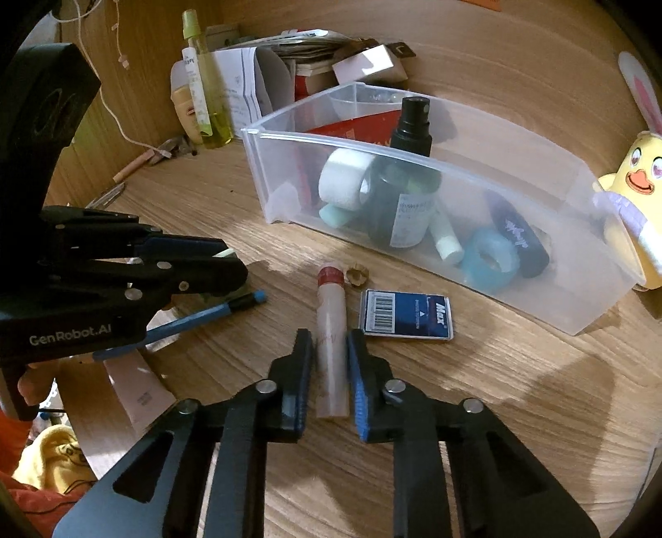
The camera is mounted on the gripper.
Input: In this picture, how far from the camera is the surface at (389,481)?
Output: 3.4 inches.
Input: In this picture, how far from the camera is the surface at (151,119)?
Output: 11.7 inches.
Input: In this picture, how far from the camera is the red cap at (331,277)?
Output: 5.6 inches.
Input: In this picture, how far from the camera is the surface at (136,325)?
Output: 2.8 inches.
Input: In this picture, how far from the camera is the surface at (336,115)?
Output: 8.0 inches.
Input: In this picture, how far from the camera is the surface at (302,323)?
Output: 5.5 inches.
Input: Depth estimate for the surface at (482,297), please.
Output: 5.6 inches.
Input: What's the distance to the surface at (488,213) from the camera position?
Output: 3.9 inches.
